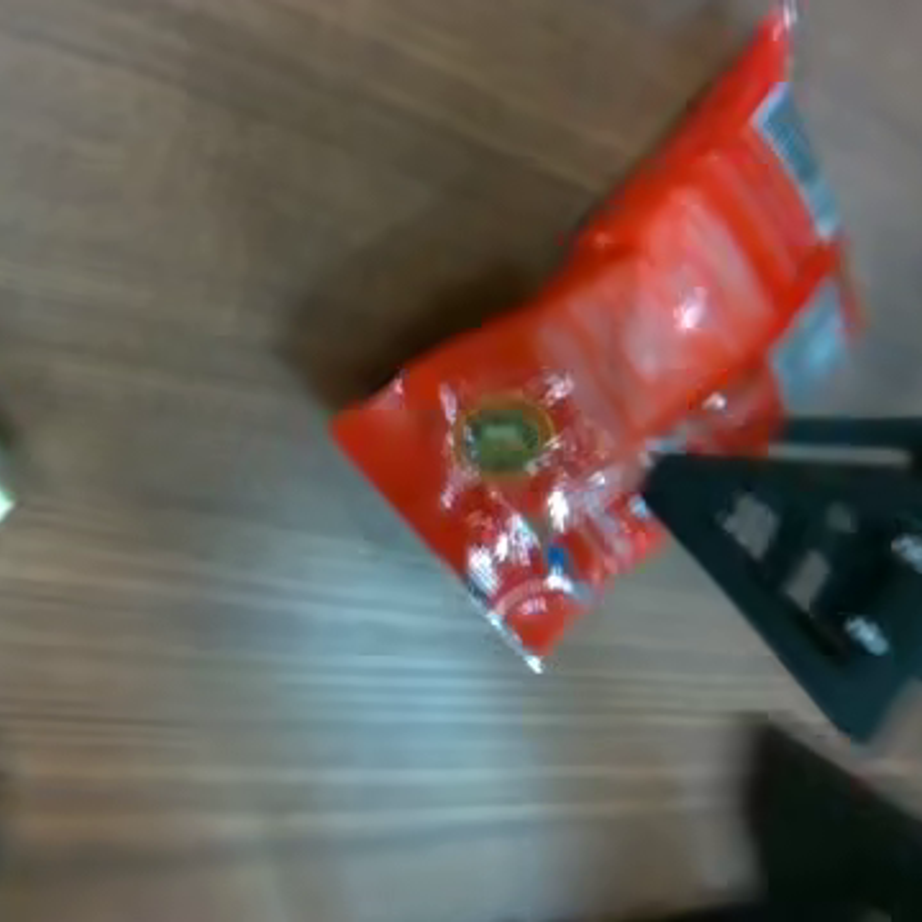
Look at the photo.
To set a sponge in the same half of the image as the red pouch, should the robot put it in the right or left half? right
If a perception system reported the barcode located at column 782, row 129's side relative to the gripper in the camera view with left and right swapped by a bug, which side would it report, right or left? left
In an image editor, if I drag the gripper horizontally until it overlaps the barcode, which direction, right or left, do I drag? right
